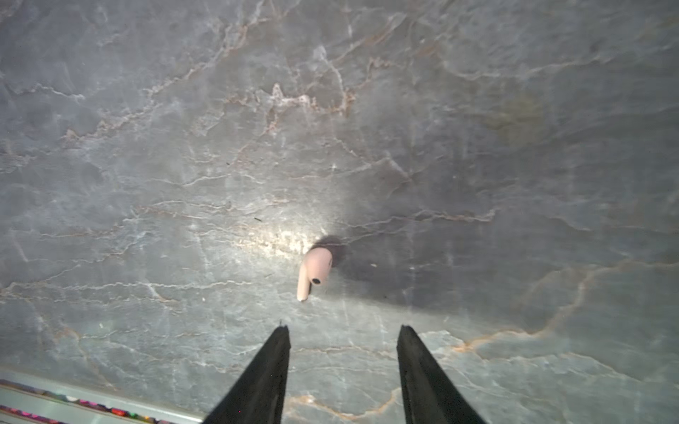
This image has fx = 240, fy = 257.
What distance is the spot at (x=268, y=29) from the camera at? 4.1in from the camera.
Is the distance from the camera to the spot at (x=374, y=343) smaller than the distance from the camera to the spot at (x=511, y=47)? No
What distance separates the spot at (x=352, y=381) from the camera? The camera is 5.5in from the spot at (x=352, y=381).
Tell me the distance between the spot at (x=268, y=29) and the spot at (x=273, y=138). Roughly 1.7in in a straight line.
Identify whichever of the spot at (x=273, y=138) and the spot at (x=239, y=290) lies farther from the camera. the spot at (x=239, y=290)
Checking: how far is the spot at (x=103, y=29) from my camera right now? I'd say 4.6in.
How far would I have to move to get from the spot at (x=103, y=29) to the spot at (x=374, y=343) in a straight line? Just about 8.1in.
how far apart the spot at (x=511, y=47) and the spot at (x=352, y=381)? It comes to 6.7in.
